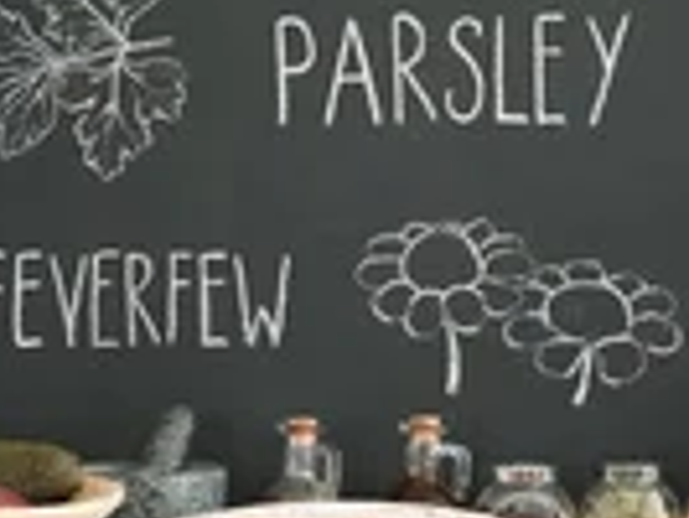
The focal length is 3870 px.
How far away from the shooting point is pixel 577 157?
409 cm

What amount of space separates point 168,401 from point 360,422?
0.67 feet

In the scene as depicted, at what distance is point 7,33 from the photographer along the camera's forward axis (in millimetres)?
4087

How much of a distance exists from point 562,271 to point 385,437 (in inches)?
10.1

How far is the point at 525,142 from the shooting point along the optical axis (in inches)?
161

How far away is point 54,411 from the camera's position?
4.12 m

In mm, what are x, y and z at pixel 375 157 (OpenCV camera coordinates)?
(33, -107, 4098)

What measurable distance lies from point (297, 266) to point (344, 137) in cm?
15

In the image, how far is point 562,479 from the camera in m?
4.11

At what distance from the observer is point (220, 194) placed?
4.10 meters

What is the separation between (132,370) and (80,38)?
354 millimetres

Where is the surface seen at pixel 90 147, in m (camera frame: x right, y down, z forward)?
(-0.27, -0.12, 4.10)

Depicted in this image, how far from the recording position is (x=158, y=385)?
4113mm

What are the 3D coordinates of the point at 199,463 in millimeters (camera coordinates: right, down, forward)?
(-152, 214, 4076)

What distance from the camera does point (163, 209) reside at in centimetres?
410

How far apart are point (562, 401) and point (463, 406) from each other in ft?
0.34

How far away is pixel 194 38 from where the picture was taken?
4088 millimetres

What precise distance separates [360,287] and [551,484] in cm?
35
